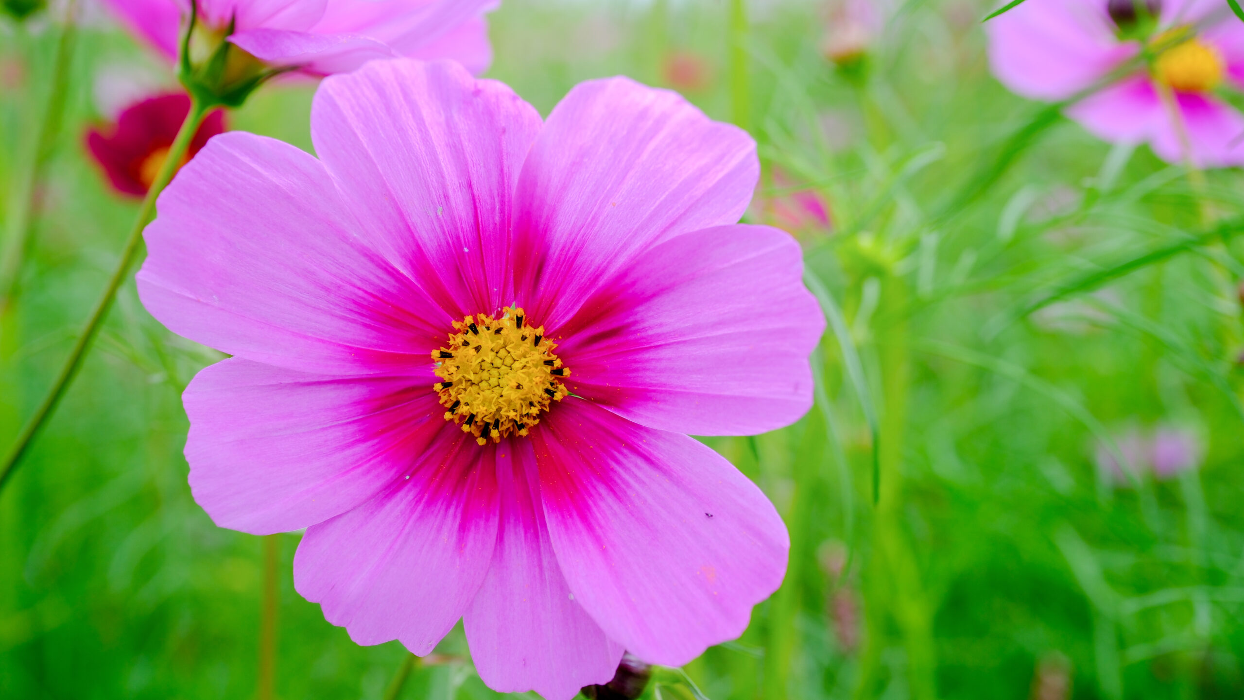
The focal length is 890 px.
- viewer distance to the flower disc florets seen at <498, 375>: 11 cm
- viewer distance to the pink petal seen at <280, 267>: 10 cm
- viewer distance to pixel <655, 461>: 10 cm
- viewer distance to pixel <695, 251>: 9 cm
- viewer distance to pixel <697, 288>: 10 cm
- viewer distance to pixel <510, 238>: 11 cm
